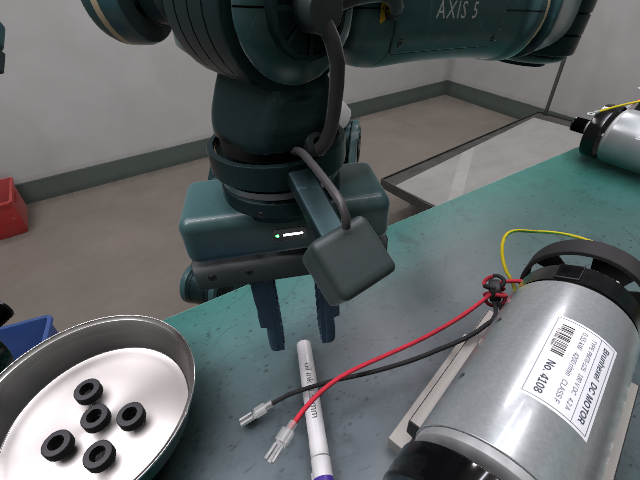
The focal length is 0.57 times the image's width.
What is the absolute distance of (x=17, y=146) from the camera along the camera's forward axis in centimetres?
189.4

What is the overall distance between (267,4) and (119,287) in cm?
162.0

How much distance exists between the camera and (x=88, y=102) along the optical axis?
195.3cm

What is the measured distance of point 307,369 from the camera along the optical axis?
29.8 centimetres

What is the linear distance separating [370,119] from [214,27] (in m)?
2.89

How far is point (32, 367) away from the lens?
286 millimetres

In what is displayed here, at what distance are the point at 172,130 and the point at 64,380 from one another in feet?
7.23

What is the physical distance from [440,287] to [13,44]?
2214mm

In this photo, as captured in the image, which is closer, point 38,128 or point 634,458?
point 634,458

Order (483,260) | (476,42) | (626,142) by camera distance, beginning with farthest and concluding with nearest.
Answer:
(626,142)
(483,260)
(476,42)

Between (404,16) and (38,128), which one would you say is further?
(38,128)

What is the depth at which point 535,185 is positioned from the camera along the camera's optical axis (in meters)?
0.53

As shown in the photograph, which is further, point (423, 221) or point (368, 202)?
point (423, 221)

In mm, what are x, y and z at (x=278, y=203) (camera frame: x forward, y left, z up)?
(177, 20, 17)

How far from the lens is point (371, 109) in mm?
2929

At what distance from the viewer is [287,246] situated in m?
0.20

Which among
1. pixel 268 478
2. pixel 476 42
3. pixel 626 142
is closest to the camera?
pixel 476 42

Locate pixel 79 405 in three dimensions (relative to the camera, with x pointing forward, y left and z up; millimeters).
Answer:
(281, 182, -125)

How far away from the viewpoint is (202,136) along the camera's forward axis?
92.85 inches

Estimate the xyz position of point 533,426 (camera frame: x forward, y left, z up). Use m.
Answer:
(0.165, -0.095, -0.083)

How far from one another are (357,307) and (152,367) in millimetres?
188

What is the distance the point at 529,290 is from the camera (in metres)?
0.24

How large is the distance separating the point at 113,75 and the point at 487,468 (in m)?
2.33
